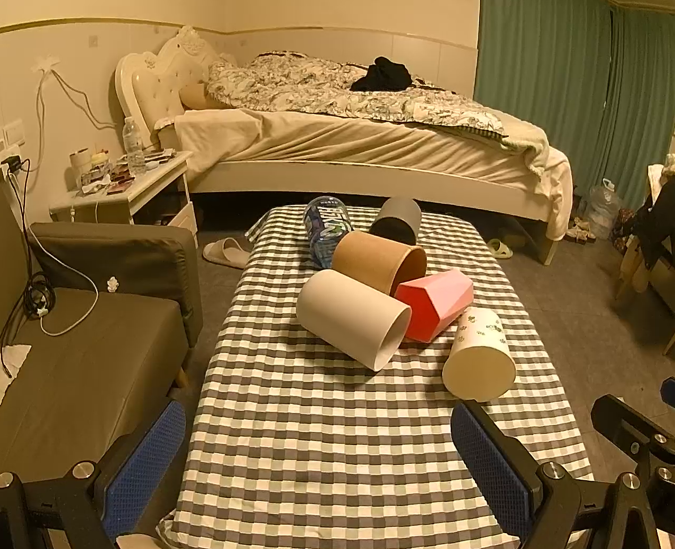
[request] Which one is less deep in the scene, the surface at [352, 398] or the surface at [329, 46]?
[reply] the surface at [352, 398]
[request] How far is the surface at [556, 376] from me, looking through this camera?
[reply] about 12.3 in
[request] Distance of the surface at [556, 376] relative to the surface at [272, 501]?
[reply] about 13.3 in
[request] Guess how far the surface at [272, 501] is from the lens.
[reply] about 7.9 in
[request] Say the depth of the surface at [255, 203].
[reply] about 66.0 in
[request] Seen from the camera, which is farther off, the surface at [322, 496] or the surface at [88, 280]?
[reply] the surface at [88, 280]
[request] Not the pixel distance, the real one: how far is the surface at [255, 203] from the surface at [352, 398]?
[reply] about 60.7 in
